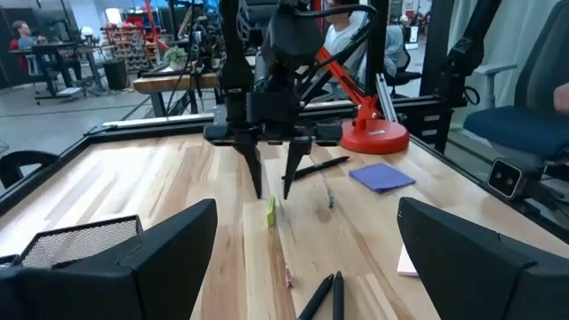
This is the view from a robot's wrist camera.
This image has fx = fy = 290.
* **pixel 38,49 range from camera:** 170.8 in.
* **nearer to lens (pixel 151,81 / the clip at 270,212):** The clip at 270,212.
* **the clip at 270,212 distance from pixel 152,200:** 8.0 in.
* **proximity winner pixel 327,73 vs pixel 177,240:** Pixel 177,240.
* **camera range to pixel 185,234:** 3.1 in.
* **distance from camera to pixel 57,286:** 1.6 in.
